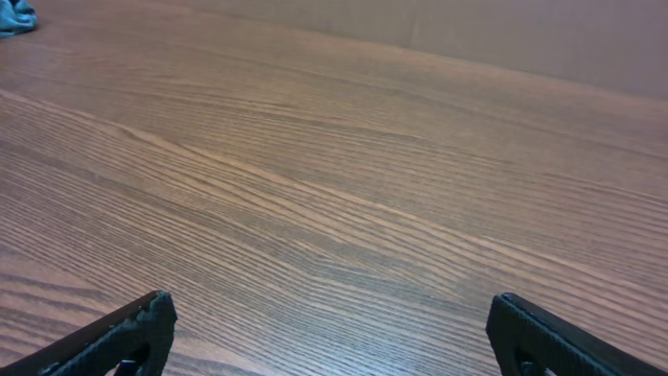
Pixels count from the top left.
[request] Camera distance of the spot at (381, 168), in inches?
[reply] 13.8 inches
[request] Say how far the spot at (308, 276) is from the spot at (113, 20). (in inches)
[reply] 25.3 inches
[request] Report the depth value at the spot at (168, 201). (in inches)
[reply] 12.0 inches
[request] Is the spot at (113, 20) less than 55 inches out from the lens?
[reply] Yep
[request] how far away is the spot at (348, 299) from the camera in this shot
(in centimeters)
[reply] 24.5 centimeters
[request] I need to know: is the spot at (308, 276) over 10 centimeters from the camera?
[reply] Yep
